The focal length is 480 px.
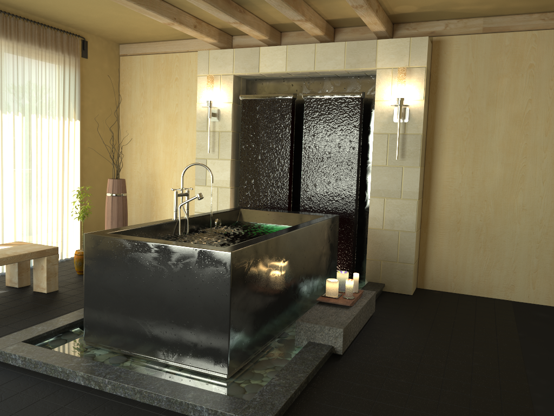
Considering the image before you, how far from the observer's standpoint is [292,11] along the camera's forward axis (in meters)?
4.06

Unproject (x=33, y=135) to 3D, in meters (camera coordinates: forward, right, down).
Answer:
(5.08, -2.57, -0.69)

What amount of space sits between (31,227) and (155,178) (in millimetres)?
1574

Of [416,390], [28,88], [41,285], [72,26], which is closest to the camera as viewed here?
[416,390]

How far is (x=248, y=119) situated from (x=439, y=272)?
2536mm

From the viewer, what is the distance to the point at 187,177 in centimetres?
592

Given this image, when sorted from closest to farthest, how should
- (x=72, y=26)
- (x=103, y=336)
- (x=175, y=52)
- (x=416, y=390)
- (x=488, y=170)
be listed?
(x=416, y=390) < (x=103, y=336) < (x=488, y=170) < (x=72, y=26) < (x=175, y=52)

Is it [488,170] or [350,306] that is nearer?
[350,306]

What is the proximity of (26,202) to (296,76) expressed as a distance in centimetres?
316

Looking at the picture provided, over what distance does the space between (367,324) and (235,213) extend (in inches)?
66.7

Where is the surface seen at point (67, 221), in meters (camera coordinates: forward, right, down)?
(5.56, -2.43, 0.24)

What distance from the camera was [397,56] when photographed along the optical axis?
4.52 m

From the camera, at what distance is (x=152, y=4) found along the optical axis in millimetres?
4223

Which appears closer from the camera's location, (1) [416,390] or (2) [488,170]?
(1) [416,390]

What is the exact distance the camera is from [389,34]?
4.73 metres

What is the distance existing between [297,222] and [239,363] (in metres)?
1.91

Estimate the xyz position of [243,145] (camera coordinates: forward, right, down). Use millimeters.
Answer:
(5242, -369, -603)

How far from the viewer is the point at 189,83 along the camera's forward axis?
5817mm

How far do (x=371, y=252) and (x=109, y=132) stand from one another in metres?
3.65

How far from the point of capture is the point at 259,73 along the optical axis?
5.09 meters

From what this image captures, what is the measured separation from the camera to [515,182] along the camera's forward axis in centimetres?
449

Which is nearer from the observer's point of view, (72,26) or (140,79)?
(72,26)

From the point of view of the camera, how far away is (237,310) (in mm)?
2736
